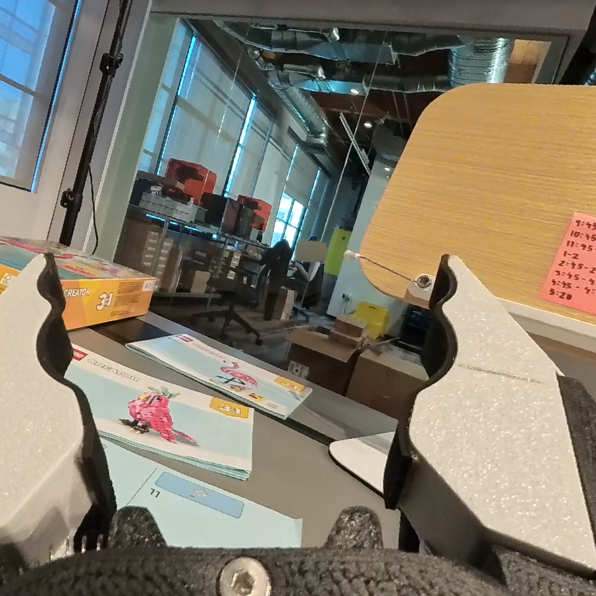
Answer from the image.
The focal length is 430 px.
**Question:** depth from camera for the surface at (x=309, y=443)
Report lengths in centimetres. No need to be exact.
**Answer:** around 39 cm

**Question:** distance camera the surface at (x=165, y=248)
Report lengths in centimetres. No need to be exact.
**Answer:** around 395 cm

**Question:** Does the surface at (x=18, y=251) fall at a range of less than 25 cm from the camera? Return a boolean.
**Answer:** false

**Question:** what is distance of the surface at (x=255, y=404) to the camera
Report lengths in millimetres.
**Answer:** around 437 mm

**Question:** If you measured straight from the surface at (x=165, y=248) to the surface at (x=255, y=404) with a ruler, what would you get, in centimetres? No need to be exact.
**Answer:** around 377 cm

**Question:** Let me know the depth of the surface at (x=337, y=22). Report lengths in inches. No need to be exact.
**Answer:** around 112 in

